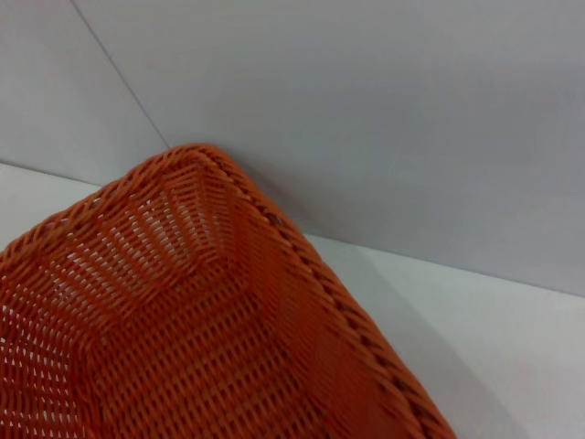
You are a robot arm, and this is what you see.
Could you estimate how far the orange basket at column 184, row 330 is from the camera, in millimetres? The depth is 409 mm.
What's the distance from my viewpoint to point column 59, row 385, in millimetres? Around 392 mm.
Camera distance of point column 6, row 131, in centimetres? The camera is 56.5 cm from point column 6, row 131.
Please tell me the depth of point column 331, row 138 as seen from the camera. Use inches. 12.7 in.
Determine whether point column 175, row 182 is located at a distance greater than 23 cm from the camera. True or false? true
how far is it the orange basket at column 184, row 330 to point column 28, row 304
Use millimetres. Best guess: 108 mm.
